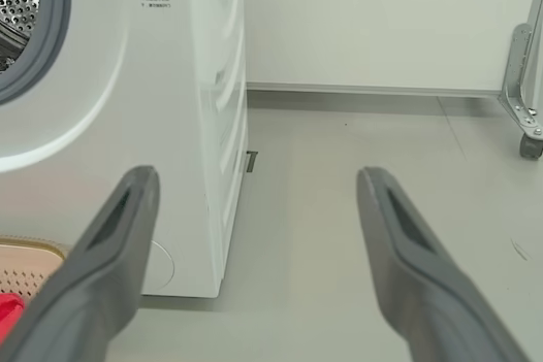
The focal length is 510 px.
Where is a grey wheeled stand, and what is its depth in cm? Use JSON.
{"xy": [519, 52], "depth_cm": 107.2}
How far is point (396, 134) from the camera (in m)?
1.113
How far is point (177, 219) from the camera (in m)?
0.607
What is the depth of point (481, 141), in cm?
108.6
